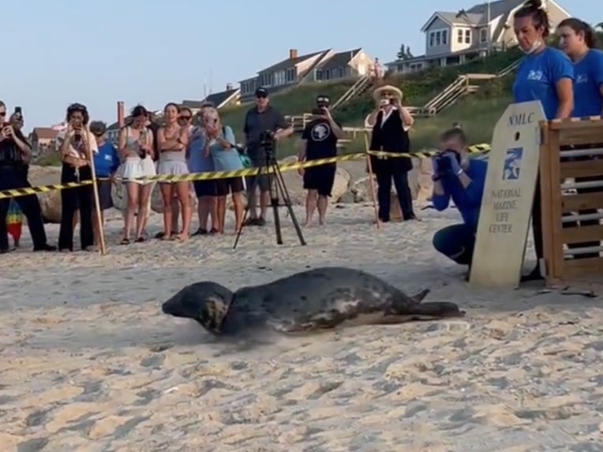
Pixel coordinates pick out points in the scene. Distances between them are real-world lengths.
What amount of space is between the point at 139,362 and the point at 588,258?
133 inches

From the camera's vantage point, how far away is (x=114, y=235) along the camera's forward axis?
45.5ft

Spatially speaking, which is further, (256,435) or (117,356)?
(117,356)

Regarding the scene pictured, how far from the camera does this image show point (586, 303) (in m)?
6.40

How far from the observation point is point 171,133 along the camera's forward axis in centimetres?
1239

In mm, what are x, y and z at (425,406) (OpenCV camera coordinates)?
(525, 764, 4222)

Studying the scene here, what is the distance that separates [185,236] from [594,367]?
811cm

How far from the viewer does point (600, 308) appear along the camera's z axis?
6200 millimetres

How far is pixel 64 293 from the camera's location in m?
8.41

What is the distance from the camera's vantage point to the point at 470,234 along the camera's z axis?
311 inches

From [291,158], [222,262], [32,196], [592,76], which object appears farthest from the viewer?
[291,158]

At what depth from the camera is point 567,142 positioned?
6970mm

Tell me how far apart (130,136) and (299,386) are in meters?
8.07

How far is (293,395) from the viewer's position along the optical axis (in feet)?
15.1

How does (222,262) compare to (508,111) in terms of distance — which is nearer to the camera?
(508,111)

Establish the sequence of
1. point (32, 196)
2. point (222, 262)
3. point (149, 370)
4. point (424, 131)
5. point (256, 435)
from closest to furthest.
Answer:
1. point (256, 435)
2. point (149, 370)
3. point (222, 262)
4. point (32, 196)
5. point (424, 131)

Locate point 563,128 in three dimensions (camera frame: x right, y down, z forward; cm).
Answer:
(181, -68, 691)

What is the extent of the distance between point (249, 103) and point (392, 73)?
1832cm

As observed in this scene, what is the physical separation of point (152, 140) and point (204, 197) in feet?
3.23

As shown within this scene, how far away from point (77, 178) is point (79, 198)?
274 millimetres

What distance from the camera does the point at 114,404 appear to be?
4.71m

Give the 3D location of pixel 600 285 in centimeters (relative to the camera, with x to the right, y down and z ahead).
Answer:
(198, 40, 665)

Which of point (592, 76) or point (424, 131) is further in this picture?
point (424, 131)
